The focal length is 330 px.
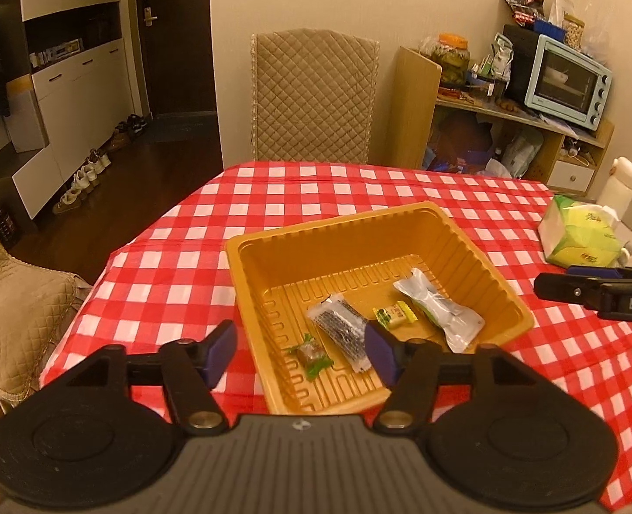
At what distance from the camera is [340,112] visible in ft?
3.458

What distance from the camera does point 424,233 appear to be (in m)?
0.410

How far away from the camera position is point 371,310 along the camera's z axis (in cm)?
36.0

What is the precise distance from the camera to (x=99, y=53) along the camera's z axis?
1709 millimetres

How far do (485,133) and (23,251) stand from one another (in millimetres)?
2498

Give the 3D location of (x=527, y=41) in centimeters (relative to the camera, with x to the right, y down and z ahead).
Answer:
(78.0, -76.2, 79.2)

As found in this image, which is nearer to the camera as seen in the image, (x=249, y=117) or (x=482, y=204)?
(x=482, y=204)

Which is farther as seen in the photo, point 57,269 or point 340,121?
point 57,269

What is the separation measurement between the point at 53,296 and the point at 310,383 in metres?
0.838

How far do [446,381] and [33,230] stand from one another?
86.88 inches

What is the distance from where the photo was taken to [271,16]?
3.154 feet

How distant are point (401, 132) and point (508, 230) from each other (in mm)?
772

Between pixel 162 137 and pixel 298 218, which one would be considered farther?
pixel 162 137

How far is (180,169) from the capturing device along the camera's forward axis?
1.996 metres

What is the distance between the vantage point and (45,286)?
71.0cm

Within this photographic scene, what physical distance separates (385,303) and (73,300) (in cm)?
88.9

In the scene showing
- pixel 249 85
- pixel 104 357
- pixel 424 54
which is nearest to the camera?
pixel 104 357

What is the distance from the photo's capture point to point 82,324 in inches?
12.11

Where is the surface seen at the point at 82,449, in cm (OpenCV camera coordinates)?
(-4.4, 3.7, 4.2)

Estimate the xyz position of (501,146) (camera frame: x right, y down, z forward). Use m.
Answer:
(0.849, -0.493, 1.247)

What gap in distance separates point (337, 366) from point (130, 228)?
1.628 metres

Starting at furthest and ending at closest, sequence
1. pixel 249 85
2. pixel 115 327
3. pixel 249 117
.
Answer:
pixel 249 117 > pixel 249 85 > pixel 115 327

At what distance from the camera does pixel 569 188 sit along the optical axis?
3.426ft
